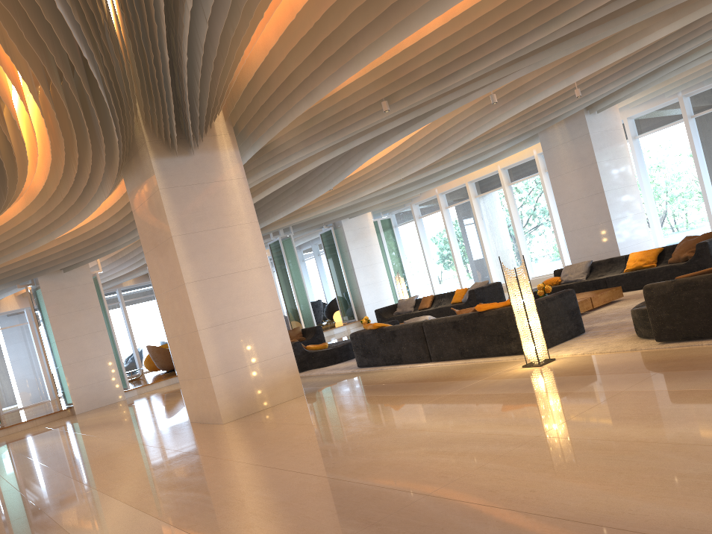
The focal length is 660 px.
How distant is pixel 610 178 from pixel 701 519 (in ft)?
40.6

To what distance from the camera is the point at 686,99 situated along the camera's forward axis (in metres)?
14.6

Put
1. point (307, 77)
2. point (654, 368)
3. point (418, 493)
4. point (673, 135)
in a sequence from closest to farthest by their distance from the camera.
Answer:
point (418, 493) < point (654, 368) < point (307, 77) < point (673, 135)

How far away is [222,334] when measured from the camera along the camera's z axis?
28.5ft

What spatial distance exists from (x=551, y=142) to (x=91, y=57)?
11.0 m

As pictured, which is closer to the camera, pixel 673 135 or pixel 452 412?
pixel 452 412

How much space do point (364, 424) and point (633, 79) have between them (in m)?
8.64

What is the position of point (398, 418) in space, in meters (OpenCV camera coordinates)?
(0.39, 1.40, 6.04)

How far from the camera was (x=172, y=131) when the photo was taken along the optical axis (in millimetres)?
8217

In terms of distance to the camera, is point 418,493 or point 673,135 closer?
point 418,493

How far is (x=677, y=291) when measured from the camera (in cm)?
590

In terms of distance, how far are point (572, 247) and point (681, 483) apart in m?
12.2

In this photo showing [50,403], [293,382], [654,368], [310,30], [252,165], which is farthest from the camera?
[50,403]

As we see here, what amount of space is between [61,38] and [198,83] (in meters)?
1.68

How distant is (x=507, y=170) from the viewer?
1916 cm

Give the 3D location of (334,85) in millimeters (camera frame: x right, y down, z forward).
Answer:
(-238, -2043, 7593)

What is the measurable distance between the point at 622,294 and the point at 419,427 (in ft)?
19.9

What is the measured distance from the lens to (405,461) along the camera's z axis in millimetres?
4559

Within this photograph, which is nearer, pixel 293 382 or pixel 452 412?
pixel 452 412

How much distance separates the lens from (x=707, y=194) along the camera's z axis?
47.6 feet

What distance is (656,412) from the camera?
4.16 metres

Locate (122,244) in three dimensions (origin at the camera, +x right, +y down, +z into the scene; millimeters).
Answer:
(-5304, -508, 15170)

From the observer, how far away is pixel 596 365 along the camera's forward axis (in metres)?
6.01
